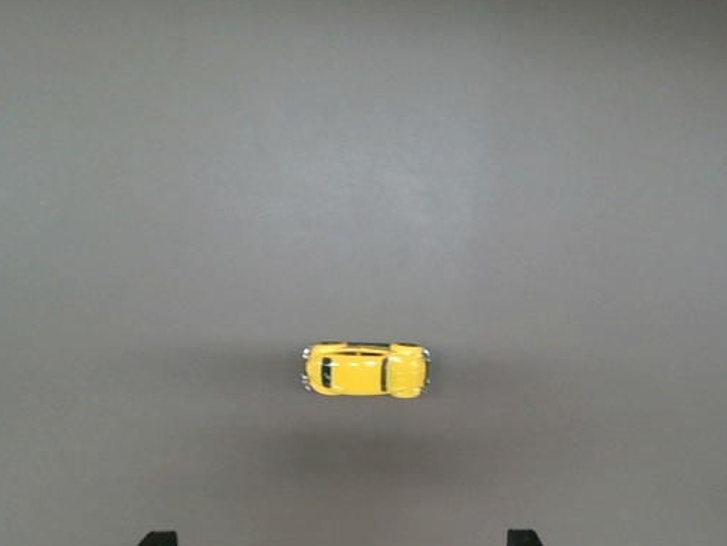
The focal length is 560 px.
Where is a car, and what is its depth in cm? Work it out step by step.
Pixel: (364, 368)
Edges: (304, 370), (428, 370)
Span in pixels = 428 - 304 = 124 px
Physical span ~ 10.2 cm
Distance from the camera = focal length * physical span / span in pixels = 560 * 10.2 / 124 = 46.1 cm
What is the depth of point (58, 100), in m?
0.470
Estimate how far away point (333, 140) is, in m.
0.474
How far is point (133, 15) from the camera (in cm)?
45.9
